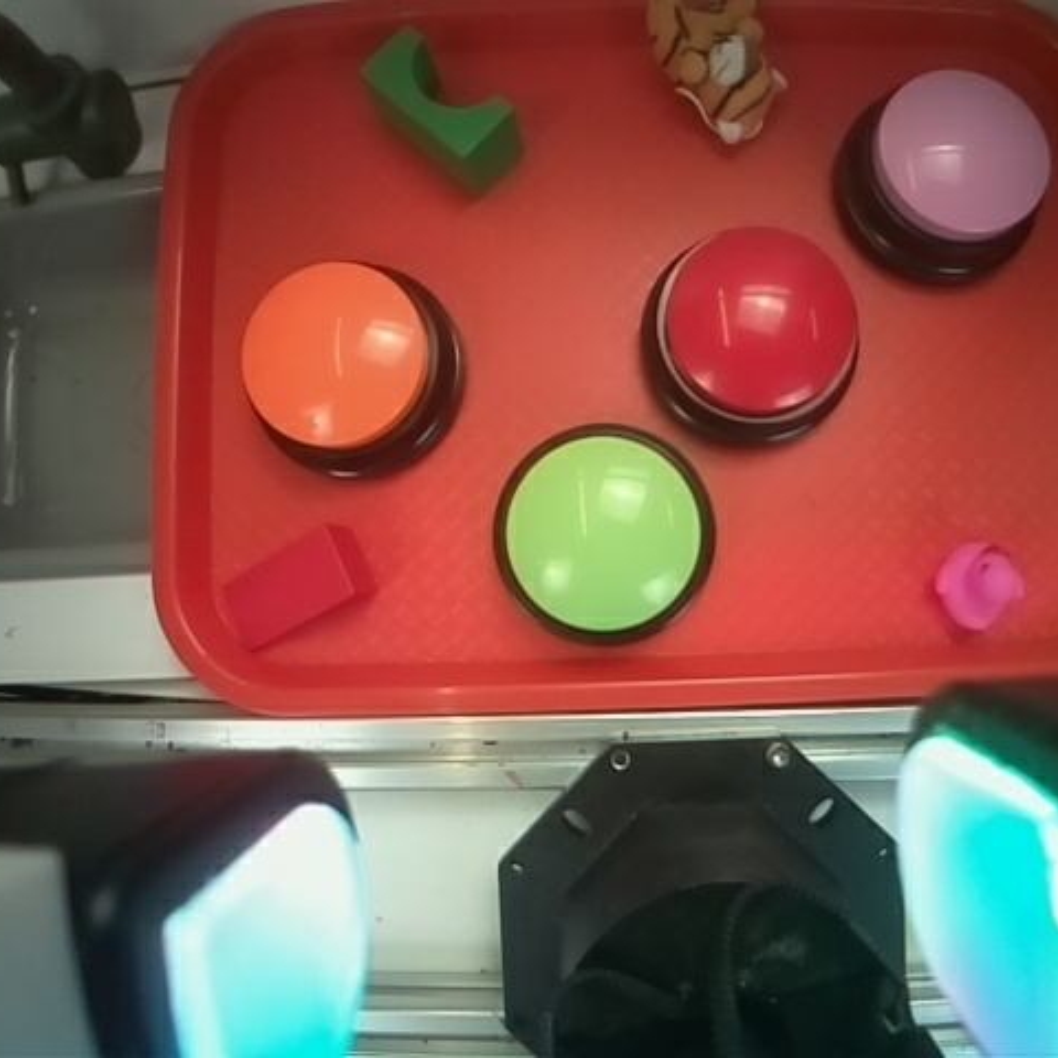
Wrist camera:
length the block @ 309,578 please
=> roughly 0.058 m
Check whether the block @ 309,578 measures more than 0.057 m from side to side. Return a boolean.
=> false
What's the depth to the block @ 309,578?
=> roughly 0.273 m
